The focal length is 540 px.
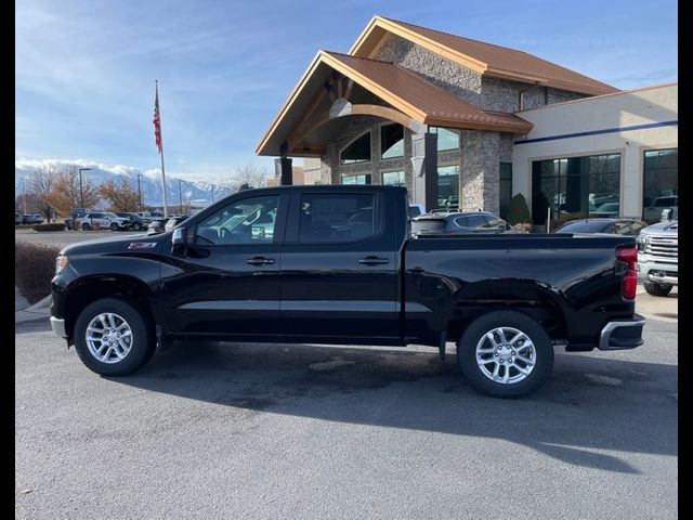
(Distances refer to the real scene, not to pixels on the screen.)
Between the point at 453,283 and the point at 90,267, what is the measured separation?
3706mm

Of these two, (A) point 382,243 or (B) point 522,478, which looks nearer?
(B) point 522,478

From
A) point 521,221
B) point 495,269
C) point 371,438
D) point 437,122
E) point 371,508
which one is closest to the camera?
point 371,508

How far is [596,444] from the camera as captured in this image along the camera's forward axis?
4062 millimetres

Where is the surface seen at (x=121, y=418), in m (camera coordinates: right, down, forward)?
(-1.92, 1.36, 4.62)

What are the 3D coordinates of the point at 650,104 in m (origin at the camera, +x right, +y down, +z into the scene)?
(10.69, -5.47, 19.02)

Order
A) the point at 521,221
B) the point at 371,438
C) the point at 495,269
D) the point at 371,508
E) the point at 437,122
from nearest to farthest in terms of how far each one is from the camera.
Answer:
the point at 371,508 → the point at 371,438 → the point at 495,269 → the point at 437,122 → the point at 521,221

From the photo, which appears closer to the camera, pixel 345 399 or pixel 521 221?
pixel 345 399

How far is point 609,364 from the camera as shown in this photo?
6.25 metres

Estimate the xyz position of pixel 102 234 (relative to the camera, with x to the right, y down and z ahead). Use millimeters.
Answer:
(-19581, -2041, 43344)

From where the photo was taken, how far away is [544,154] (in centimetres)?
2189

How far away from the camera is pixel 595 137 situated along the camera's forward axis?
20500mm

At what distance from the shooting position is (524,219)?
21797 millimetres

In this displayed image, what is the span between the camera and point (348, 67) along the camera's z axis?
20.6 metres

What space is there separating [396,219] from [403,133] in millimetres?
21121

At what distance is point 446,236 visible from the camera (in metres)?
5.42

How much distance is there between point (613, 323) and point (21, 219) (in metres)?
78.4

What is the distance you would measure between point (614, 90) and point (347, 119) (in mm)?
14425

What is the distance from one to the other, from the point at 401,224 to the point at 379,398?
168 centimetres

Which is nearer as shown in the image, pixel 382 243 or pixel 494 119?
pixel 382 243

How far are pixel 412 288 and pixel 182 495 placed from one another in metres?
2.72

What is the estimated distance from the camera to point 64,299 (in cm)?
570

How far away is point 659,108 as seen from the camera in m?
18.9
